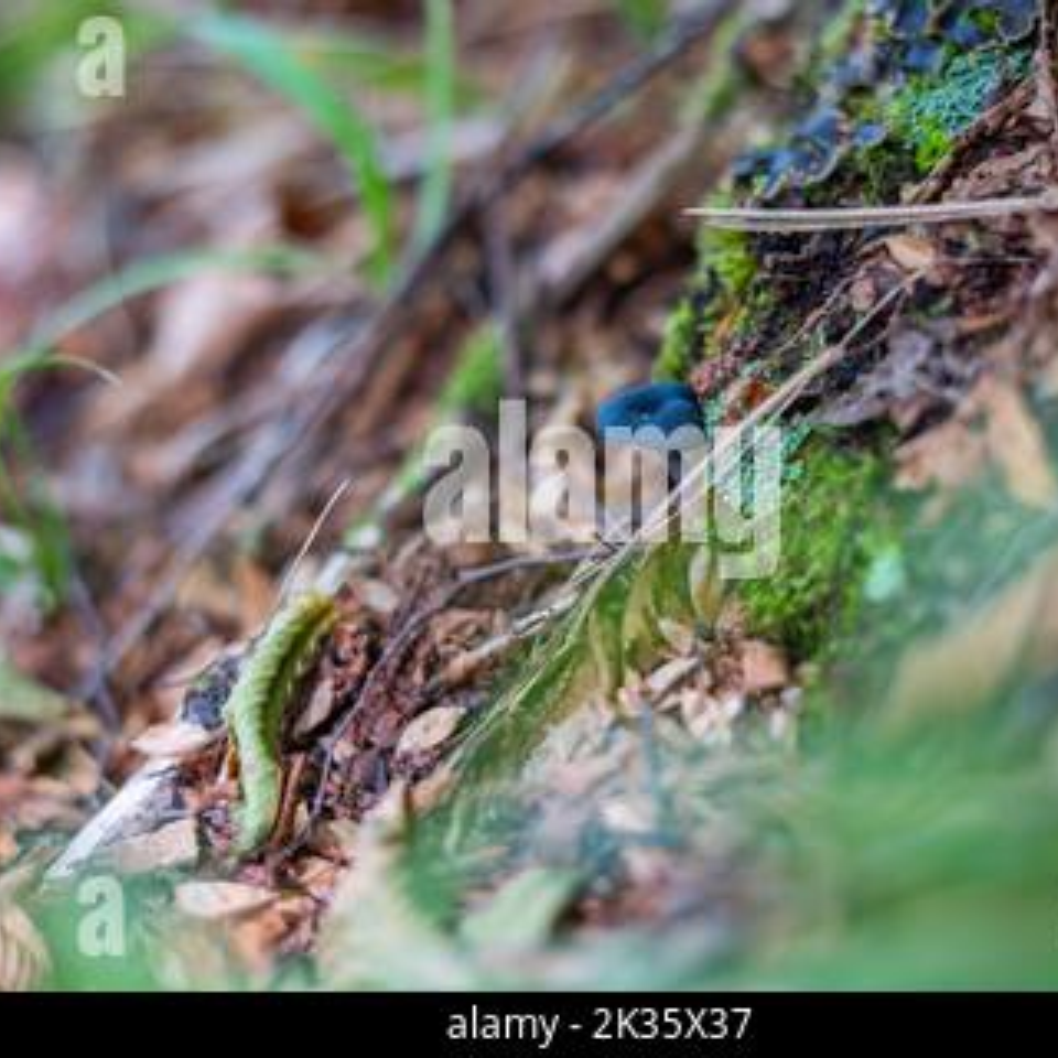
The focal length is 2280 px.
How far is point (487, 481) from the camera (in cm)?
34.9
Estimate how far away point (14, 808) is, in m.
0.330
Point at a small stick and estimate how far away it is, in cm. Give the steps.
Pixel: (864, 216)
Opposite edges: (686, 213), (1053, 203)
Apparent size = √((1053 - 686)² + (213 - 203)²) = 367 px
True size ≈ 5.0 cm
Distance = focal length · true size / apparent size = 2280 · 5.0 / 367 = 31.1 cm
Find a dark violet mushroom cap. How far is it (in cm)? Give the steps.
Pixel: (649, 411)
Opposite edges: (596, 418), (699, 405)
Apparent size = √((699 - 596)² + (418 - 405)²) = 104 px
True size ≈ 1.4 cm
Distance = focal length · true size / apparent size = 2280 · 1.4 / 104 = 30.7 cm
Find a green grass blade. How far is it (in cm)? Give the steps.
Pixel: (319, 110)
Opposite edges: (226, 14), (395, 243)
Apparent size = √((395 - 226)² + (243 - 14)²) = 285 px
True size ≈ 4.8 cm
Distance = focal length · true size / apparent size = 2280 · 4.8 / 285 = 38.4 cm
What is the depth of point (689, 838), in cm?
26.1
